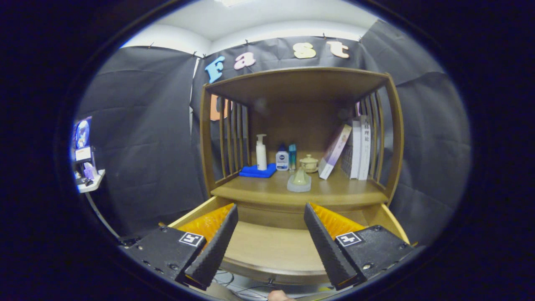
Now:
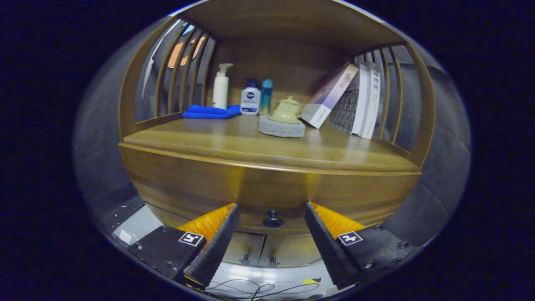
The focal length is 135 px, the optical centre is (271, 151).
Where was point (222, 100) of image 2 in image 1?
[263, 163]
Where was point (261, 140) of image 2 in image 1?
[289, 196]
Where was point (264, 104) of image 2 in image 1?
[292, 162]
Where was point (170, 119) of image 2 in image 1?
[232, 177]
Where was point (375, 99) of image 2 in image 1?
[367, 150]
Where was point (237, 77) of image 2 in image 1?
[270, 141]
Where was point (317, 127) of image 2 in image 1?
[325, 179]
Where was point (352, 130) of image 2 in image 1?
[351, 176]
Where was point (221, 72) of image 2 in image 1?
[259, 141]
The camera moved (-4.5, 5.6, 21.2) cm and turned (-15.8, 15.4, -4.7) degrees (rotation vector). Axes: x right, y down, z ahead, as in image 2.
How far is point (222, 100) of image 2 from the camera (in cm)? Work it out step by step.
Same point in image 1: (263, 163)
Lens distortion: too large to triangulate
Depth by eye ≈ 35.5 cm
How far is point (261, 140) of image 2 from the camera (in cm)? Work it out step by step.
Same point in image 1: (289, 196)
Lens distortion: too large to triangulate
Depth by eye ≈ 16.6 cm
